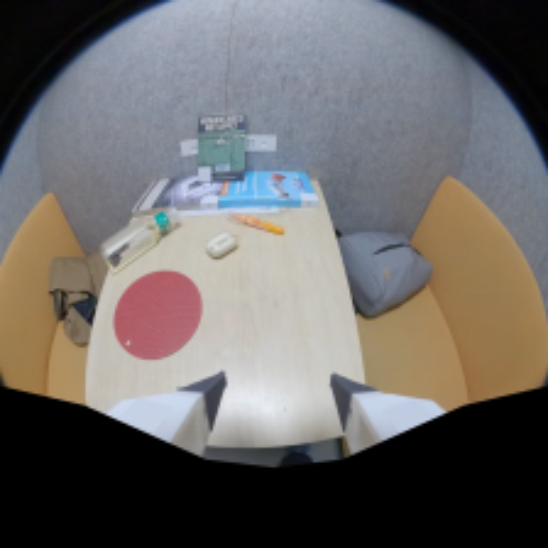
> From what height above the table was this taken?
~29.0 centimeters.
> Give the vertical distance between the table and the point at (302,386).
~0.0 centimeters.
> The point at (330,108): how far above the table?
~26.6 centimeters.
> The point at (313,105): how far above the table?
~26.4 centimeters.
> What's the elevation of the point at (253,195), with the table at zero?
~2.4 centimeters.
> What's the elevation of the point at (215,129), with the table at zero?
~18.4 centimeters.
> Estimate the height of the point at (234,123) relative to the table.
~20.0 centimeters.
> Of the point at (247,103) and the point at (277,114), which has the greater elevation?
The point at (247,103).
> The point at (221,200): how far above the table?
~2.4 centimeters.
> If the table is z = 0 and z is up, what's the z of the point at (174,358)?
~0.0 centimeters.
